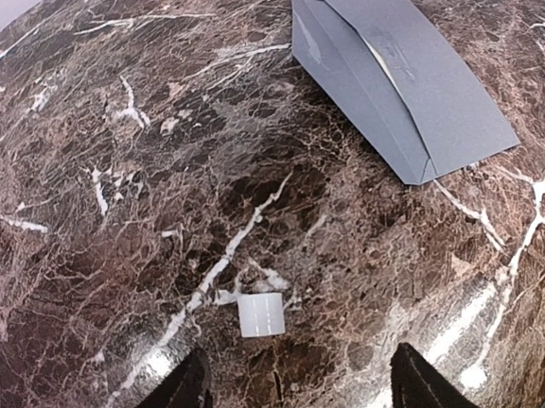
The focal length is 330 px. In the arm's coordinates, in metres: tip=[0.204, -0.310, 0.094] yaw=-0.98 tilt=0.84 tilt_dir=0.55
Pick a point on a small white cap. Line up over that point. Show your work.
Small white cap: pixel (259, 310)
Spot straight below the gripper: (295, 348)
Error right in the image ≈ -0.019 m
Error up in the image ≈ 0.021 m
Image right, in the arm's axes = (cos(yaw), sin(yaw)) = (cos(-0.98), sin(-0.98)) = (0.557, -0.830)
Image up, in the arm's axes = (-sin(yaw), cos(yaw)) = (0.830, 0.557)
Move = error right × image right + error up × image up = -0.019 × (0.557, -0.830) + 0.021 × (0.830, 0.557) = (0.007, 0.027) m
New position = tip + move = (0.204, -0.310) + (0.007, 0.027) = (0.211, -0.283) m
Distance to move = √(0.007² + 0.027²) = 0.028 m
Lined up before the move (within 0.02 m)? 0.028 ≥ 0.02, so no
